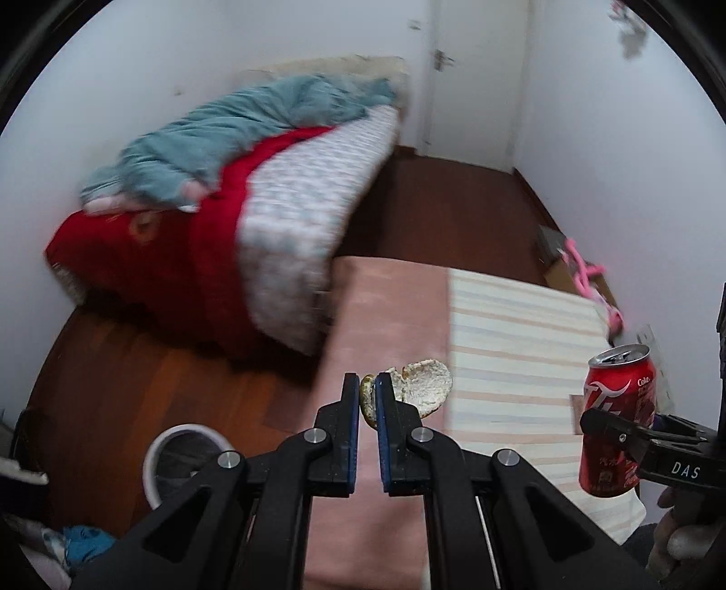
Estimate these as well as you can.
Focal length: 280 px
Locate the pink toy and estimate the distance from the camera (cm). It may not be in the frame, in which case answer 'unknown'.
[585, 272], 95.1 cm
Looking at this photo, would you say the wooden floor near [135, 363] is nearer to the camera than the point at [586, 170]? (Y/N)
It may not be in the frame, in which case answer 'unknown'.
Y.
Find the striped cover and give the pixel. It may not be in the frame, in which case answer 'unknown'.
[512, 344]
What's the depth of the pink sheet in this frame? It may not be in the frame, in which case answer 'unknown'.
That's 49.2 cm.
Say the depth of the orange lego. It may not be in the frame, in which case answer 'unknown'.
unknown
